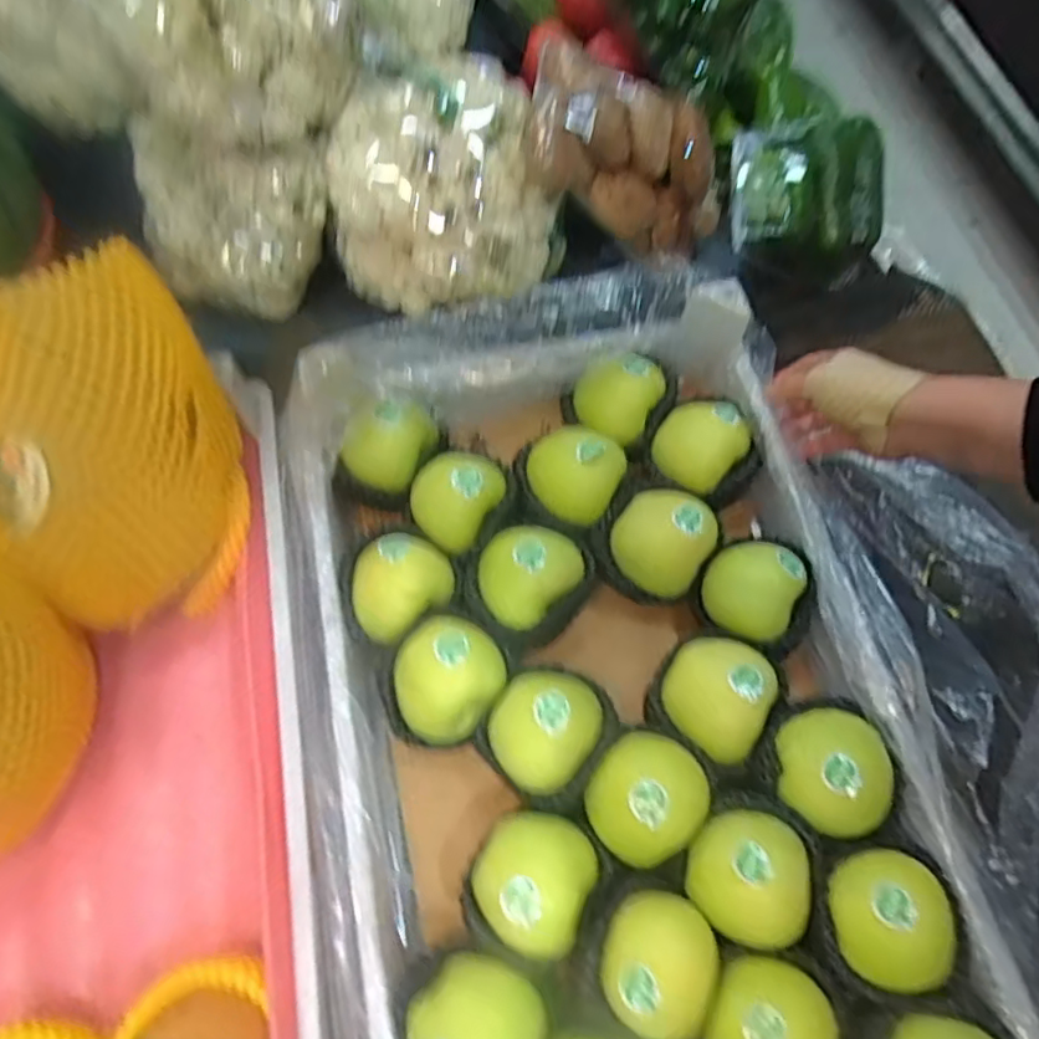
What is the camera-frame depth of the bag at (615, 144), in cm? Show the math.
Edge pixels: (553, 33), (689, 251)
Real size across the view ~ 20.1 cm
Apparent size = sqrt((689 - 553)**2 + (251 - 33)**2) = 257 px
Focal length ~ 730 px
Depth = focal length * real size / apparent size = 730 * 20.1 / 257 = 57.1 cm
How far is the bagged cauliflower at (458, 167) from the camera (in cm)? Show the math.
Edge pixels: (446, 56), (446, 305)
Real size across the view ~ 19.4 cm
Apparent size = 305 - 56 = 249 px
Depth = focal length * real size / apparent size = 730 * 19.4 / 249 = 56.9 cm
